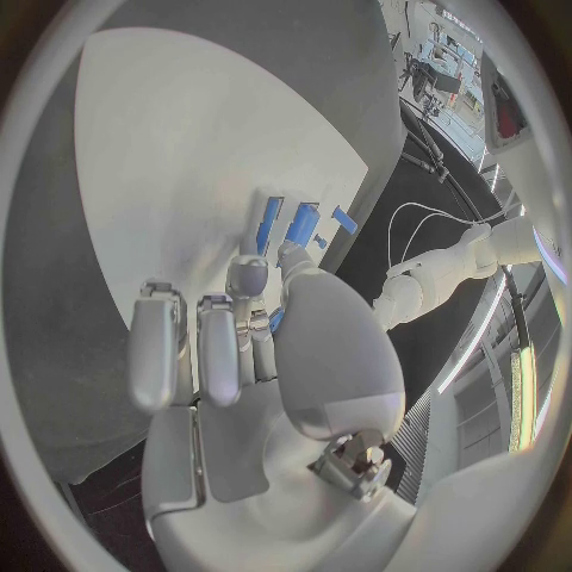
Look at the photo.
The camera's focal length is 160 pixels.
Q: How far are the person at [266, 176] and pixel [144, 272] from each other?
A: I can't tell, because I don't see any person.
Q: Where in the image do you see a long blue block, and how far from the camera (in centimeters)?
A: [300, 223], 14.7 cm
